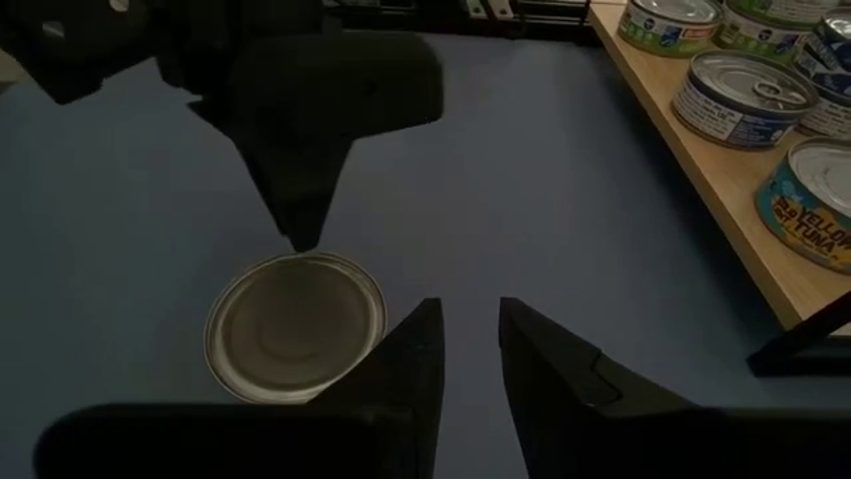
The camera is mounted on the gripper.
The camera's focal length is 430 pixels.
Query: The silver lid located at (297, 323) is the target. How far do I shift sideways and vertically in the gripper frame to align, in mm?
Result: 78 millimetres to the left; 60 millimetres down
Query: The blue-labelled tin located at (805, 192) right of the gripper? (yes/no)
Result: Yes
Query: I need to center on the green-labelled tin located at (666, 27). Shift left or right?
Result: Right
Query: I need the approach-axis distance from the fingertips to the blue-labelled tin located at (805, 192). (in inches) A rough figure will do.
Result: 5 inches
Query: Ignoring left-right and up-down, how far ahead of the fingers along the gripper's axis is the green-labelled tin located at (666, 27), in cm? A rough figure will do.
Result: 33 centimetres
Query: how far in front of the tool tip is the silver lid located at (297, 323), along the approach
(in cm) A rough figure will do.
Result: 9 centimetres
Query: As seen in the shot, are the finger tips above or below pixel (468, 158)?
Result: Below
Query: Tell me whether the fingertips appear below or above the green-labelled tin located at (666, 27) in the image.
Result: Below
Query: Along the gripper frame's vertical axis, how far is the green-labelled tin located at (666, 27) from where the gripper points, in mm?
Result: 101 millimetres up
